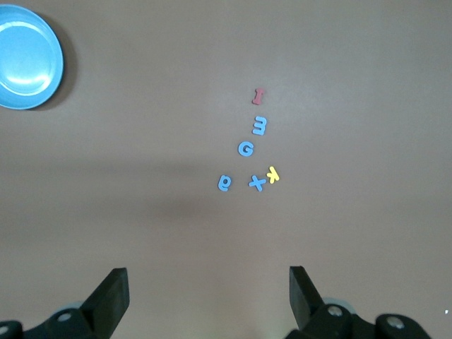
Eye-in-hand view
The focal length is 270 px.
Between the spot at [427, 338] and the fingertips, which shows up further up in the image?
The fingertips
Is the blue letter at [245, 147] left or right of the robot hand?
Right
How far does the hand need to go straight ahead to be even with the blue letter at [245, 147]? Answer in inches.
17.0 in
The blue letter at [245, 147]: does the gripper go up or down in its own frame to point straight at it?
Up
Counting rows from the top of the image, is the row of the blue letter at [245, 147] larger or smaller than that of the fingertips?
Smaller
